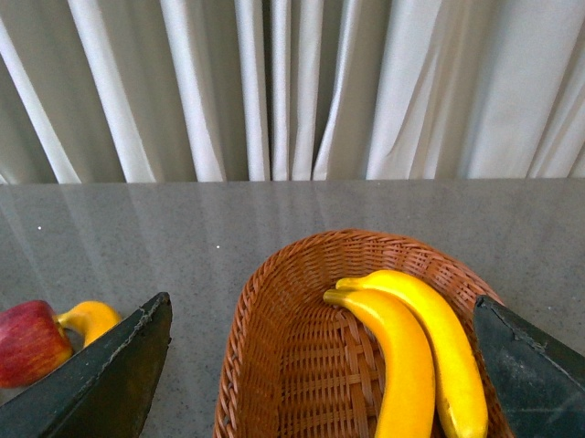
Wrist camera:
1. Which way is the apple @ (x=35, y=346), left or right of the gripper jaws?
left
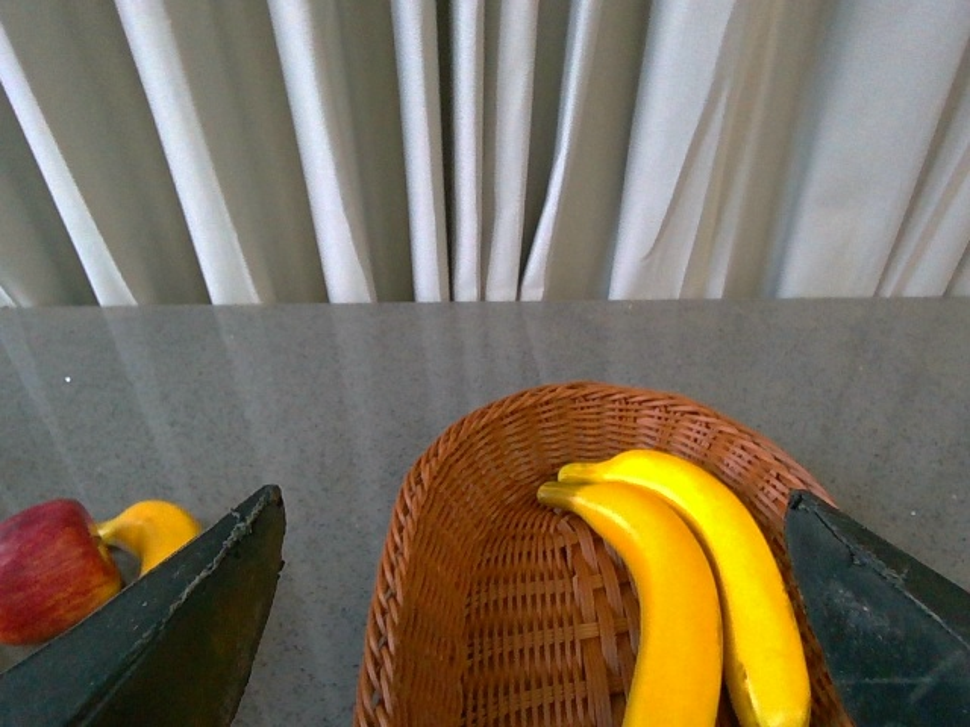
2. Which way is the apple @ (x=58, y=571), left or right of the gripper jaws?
left
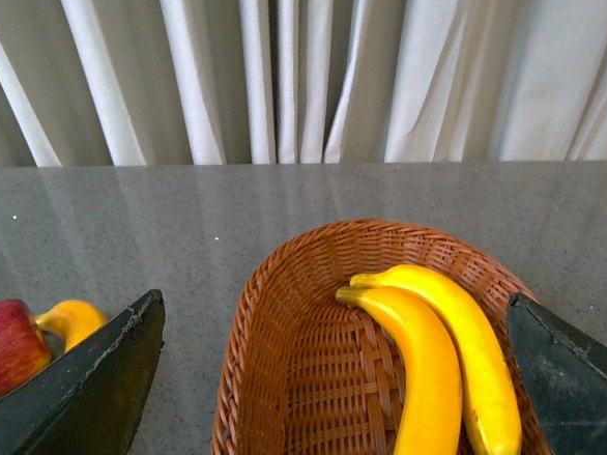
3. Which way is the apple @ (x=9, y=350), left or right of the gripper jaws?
left
